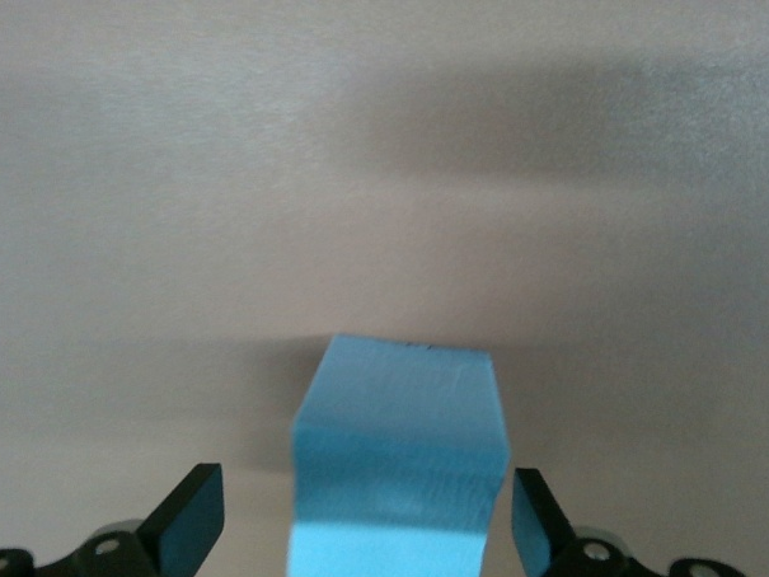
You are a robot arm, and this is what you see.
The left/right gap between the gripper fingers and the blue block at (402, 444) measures 1.1 cm to the right.
